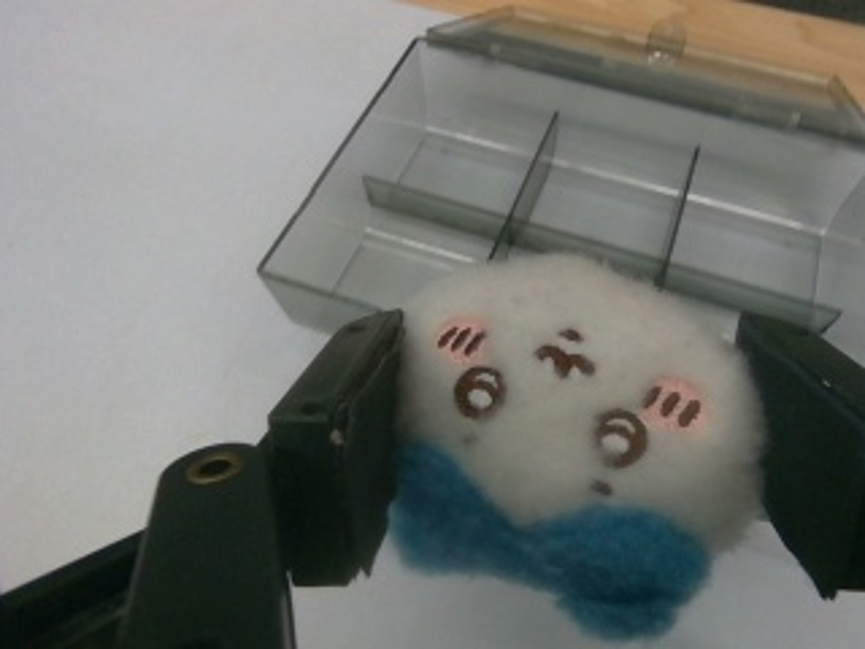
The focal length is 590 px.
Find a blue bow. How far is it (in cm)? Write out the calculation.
Position in the image: (628, 561)
Edges: (395, 505), (690, 594)
Span in pixels = sqrt((690 - 395)^2 + (594 - 505)^2) = 308 px
True span ≈ 3.9 cm
Distance from the camera = focal length * true span / span in pixels = 590 * 3.9 / 308 = 7.5 cm
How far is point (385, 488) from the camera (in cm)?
7.8
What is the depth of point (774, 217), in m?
0.242
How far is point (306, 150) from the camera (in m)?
0.268
